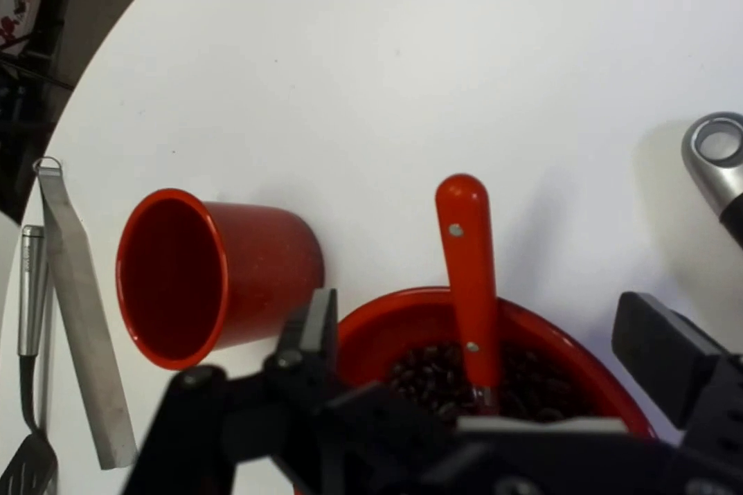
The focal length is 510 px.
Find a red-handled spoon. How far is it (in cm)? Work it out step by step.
Location: (472, 277)
Edges: (452, 296), (496, 291)
Apparent span = sqrt((496 - 452)^2 + (296 - 291)^2) = 44 px
Physical span: about 1.6 cm
Depth = focal length * physical span / apparent span = 510 * 1.6 / 44 = 18.5 cm
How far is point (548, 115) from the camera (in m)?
0.231
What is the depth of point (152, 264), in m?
0.297
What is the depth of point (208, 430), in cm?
9.2
